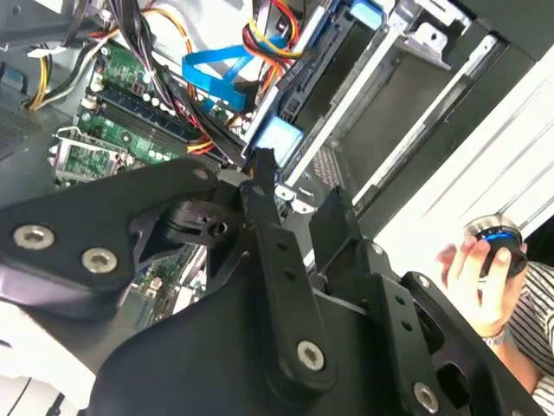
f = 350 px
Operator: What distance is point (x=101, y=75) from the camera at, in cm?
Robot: Approx. 32.8 cm
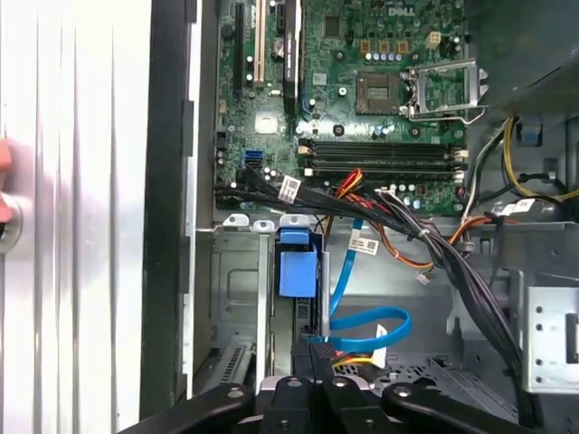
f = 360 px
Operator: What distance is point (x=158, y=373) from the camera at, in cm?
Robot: Approx. 19.2 cm
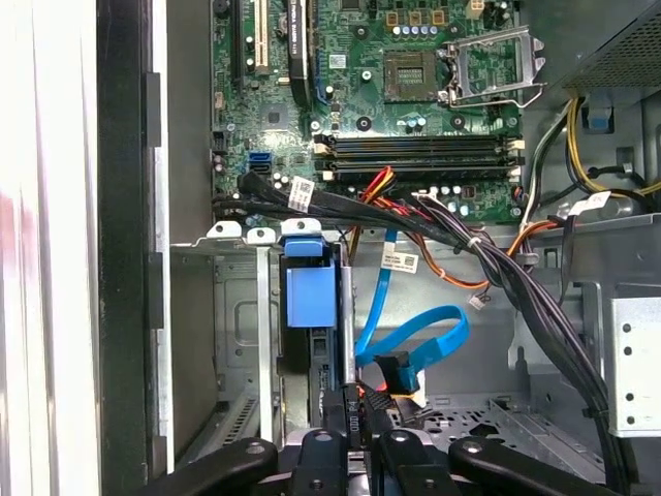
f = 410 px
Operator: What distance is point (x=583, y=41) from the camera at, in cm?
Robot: Approx. 25.8 cm
